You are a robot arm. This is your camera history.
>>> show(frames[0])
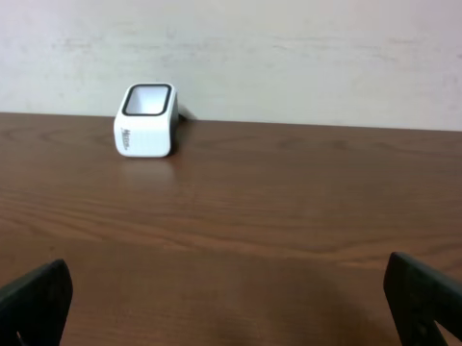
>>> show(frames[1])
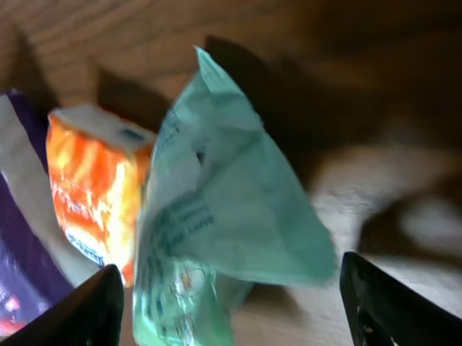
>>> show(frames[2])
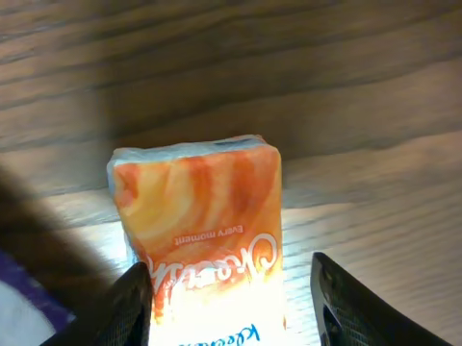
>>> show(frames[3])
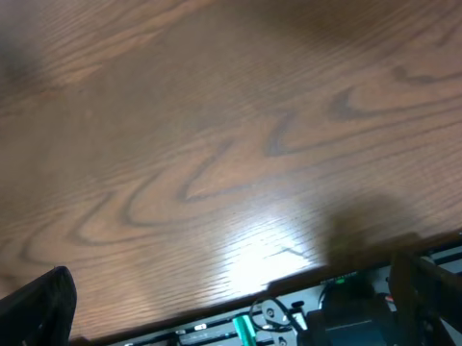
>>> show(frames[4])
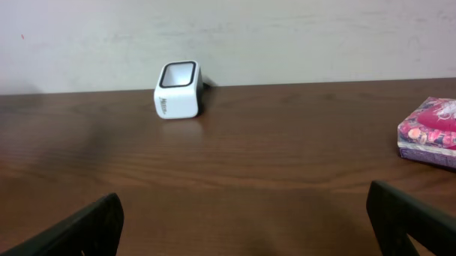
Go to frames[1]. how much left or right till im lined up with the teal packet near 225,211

0.1 cm right

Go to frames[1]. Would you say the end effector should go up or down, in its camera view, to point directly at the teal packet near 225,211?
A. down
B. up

B. up

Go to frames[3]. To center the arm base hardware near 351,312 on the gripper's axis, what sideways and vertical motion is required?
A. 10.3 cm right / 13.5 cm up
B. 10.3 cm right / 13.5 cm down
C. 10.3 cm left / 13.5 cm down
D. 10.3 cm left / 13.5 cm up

B. 10.3 cm right / 13.5 cm down

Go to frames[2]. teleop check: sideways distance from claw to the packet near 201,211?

0.6 cm left

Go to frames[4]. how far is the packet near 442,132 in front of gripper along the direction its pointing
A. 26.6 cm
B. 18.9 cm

B. 18.9 cm

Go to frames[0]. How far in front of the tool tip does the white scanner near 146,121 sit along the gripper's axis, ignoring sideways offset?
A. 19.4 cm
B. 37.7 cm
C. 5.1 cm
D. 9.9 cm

B. 37.7 cm

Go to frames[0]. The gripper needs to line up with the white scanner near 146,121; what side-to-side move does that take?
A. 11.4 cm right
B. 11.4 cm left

B. 11.4 cm left

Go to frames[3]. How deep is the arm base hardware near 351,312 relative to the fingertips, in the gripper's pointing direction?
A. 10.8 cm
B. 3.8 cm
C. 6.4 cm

A. 10.8 cm

